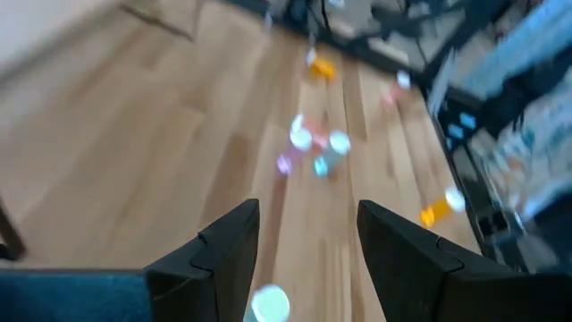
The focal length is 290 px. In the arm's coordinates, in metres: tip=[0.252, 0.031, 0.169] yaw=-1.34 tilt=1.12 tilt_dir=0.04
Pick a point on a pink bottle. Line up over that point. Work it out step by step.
Pink bottle: at (290, 156)
Going straight down, the gripper lands: below the image
Error right in the image ≈ 0.055 m
Error up in the image ≈ 0.193 m
Image right, in the arm's axes = (cos(yaw), sin(yaw)) = (cos(-1.34), sin(-1.34)) = (0.229, -0.973)
Image up, in the arm's axes = (-sin(yaw), cos(yaw)) = (0.973, 0.229)
Move = error right × image right + error up × image up = 0.055 × (0.229, -0.973) + 0.193 × (0.973, 0.229) = (0.200, -0.009) m
New position = tip + move = (0.252, 0.031) + (0.200, -0.009) = (0.452, 0.022) m
Length of the move = √(0.200² + (-0.009)²) = 0.200 m
Already lined up (within 0.02 m)? 0.200 ≥ 0.02, so no
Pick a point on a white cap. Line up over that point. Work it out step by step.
White cap: at (340, 144)
Going straight down, the gripper lands: below the image
Error right in the image ≈ 0.106 m
Error up in the image ≈ 0.198 m
Image right, in the arm's axes = (cos(yaw), sin(yaw)) = (cos(-1.34), sin(-1.34)) = (0.229, -0.973)
Image up, in the arm's axes = (-sin(yaw), cos(yaw)) = (0.973, 0.229)
Move = error right × image right + error up × image up = 0.106 × (0.229, -0.973) + 0.198 × (0.973, 0.229) = (0.217, -0.058) m
New position = tip + move = (0.252, 0.031) + (0.217, -0.058) = (0.469, -0.027) m
Length of the move = √(0.217² + (-0.058)²) = 0.225 m
Already lined up (within 0.02 m)? 0.225 ≥ 0.02, so no
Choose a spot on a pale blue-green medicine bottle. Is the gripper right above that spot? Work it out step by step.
Pale blue-green medicine bottle: at (326, 161)
Going straight down, the gripper lands: below the image
Error right in the image ≈ 0.106 m
Error up in the image ≈ 0.202 m
Image right, in the arm's axes = (cos(yaw), sin(yaw)) = (cos(-1.34), sin(-1.34)) = (0.229, -0.973)
Image up, in the arm's axes = (-sin(yaw), cos(yaw)) = (0.973, 0.229)
Move = error right × image right + error up × image up = 0.106 × (0.229, -0.973) + 0.202 × (0.973, 0.229) = (0.221, -0.057) m
New position = tip + move = (0.252, 0.031) + (0.221, -0.057) = (0.473, -0.026) m
Length of the move = √(0.221² + (-0.057)²) = 0.228 m
Lined up (within 0.02 m)? 0.228 ≥ 0.02, so no
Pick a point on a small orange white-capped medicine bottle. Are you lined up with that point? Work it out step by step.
Small orange white-capped medicine bottle: at (450, 205)
Going straight down, the gripper lands: below the image
Error right in the image ≈ 0.276 m
Error up in the image ≈ 0.160 m
Image right, in the arm's axes = (cos(yaw), sin(yaw)) = (cos(-1.34), sin(-1.34)) = (0.229, -0.973)
Image up, in the arm's axes = (-sin(yaw), cos(yaw)) = (0.973, 0.229)
Move = error right × image right + error up × image up = 0.276 × (0.229, -0.973) + 0.160 × (0.973, 0.229) = (0.219, -0.232) m
New position = tip + move = (0.252, 0.031) + (0.219, -0.232) = (0.471, -0.201) m
Length of the move = √(0.219² + (-0.232)²) = 0.319 m
Lined up (within 0.02 m)? 0.319 ≥ 0.02, so no
